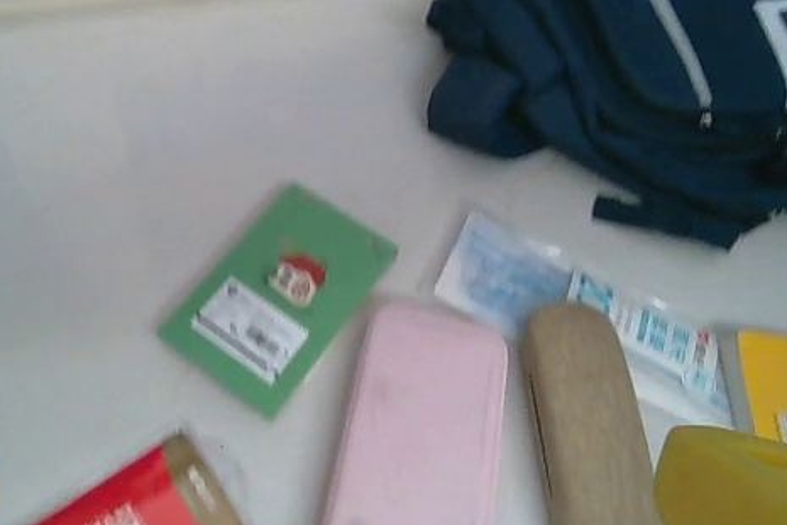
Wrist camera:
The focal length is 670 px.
The estimated width of the green card is four inches.
The depth of the tan case near x=584, y=408 is fifteen inches.
A ruler laid along the green card would read about six inches.
From the viewpoint of this photo, the pink case near x=407, y=524 is fourteen inches away.
Measured from the camera, the green card is seventeen inches away.
